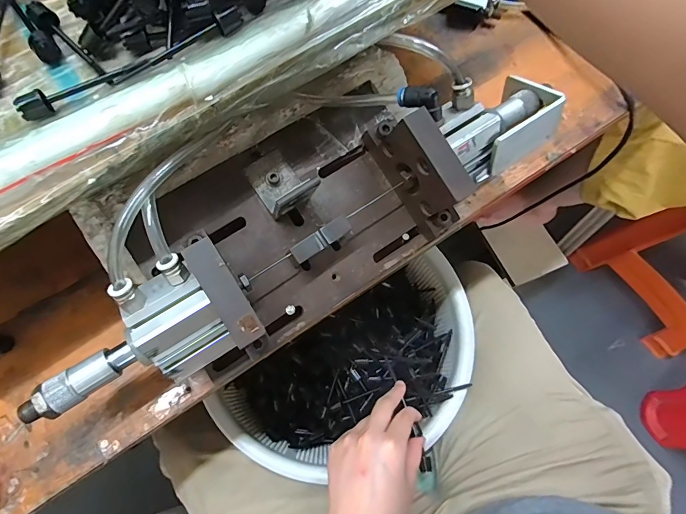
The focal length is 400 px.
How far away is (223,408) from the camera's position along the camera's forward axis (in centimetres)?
47.6

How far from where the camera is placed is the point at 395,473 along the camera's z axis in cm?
32.7

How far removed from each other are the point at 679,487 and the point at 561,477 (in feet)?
2.922

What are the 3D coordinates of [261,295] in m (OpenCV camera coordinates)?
(-0.065, 0.030, 0.309)

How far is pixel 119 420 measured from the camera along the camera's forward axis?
0.297m

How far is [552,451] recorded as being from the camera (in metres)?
0.425

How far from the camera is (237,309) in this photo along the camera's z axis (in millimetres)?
239

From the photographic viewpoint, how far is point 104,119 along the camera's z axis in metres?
0.214

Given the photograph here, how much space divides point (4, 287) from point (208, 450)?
279mm

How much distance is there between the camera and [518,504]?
365mm

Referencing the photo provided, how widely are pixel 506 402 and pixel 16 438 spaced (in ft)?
1.555

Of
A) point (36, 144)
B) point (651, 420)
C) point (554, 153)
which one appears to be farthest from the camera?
point (651, 420)

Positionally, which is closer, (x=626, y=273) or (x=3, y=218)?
(x=3, y=218)

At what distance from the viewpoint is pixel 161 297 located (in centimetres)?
24.4

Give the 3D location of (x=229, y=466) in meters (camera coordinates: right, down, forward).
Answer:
(-0.131, 0.240, 0.446)

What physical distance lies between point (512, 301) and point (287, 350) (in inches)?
12.77

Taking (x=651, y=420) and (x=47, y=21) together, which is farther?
(x=651, y=420)

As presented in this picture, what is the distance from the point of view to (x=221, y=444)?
1.506 ft

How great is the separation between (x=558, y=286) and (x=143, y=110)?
122.9cm

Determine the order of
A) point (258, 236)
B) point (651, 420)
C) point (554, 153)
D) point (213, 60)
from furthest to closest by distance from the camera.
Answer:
point (651, 420)
point (554, 153)
point (258, 236)
point (213, 60)

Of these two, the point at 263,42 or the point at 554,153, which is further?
the point at 554,153

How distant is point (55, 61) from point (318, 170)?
19.6 centimetres

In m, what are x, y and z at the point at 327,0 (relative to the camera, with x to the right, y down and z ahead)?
(-0.011, -0.167, 0.259)
